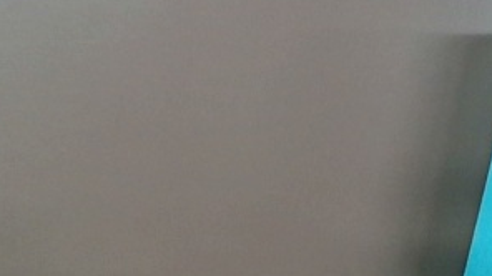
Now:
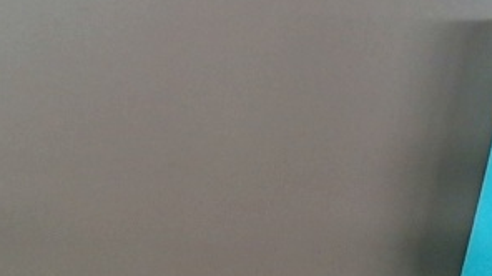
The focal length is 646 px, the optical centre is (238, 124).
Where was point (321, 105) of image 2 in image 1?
[325, 116]
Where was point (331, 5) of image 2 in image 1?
[336, 18]
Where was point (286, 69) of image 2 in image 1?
[292, 79]
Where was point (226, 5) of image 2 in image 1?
[234, 17]
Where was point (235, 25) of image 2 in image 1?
[242, 37]
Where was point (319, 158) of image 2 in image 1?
[323, 168]
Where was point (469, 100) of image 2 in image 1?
[470, 112]
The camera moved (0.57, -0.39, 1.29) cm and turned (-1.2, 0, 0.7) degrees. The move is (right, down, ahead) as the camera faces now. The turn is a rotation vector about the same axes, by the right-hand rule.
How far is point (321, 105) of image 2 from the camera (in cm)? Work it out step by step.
In image 1: (325, 116)
Lens distortion: small
Corrected for the turn = (325, 116) rotated by (1.2, 0, -0.7) degrees = (325, 101)
Disparity in x = 325 - 321 = 4 px, too small to triangulate
Depth: about 56.8 cm
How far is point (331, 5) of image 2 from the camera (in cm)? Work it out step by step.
In image 1: (336, 18)
Lens distortion: small
Corrected for the turn = (336, 18) rotated by (1.2, 0, -0.7) degrees = (335, 3)
Disparity in x = 335 - 331 = 4 px, too small to triangulate
Depth: about 55.2 cm
